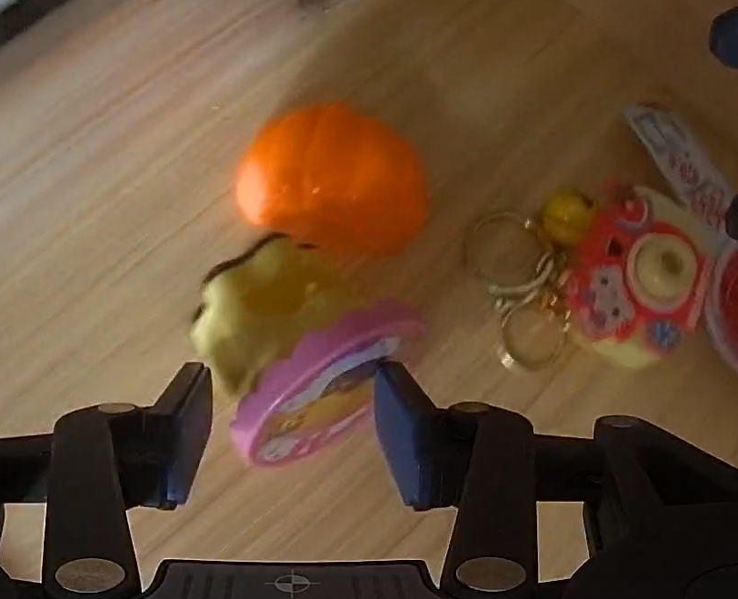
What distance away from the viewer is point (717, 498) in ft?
0.26

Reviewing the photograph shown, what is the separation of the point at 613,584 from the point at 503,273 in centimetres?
15.1

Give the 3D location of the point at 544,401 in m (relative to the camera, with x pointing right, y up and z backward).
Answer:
(0.051, -0.030, -0.196)

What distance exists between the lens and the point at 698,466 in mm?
85

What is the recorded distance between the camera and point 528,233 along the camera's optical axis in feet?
0.70

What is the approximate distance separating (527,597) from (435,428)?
0.05 meters

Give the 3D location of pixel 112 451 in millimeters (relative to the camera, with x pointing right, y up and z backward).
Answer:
(-35, -22, -90)

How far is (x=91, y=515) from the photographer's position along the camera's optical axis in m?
0.07

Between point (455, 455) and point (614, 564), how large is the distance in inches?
1.82

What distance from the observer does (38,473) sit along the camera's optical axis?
90mm

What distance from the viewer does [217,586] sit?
6.3 centimetres

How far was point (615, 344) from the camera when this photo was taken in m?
0.20

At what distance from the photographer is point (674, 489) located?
0.279 feet

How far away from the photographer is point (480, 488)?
0.09m

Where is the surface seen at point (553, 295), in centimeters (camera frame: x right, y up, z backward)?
(5.6, 0.0, -20.6)
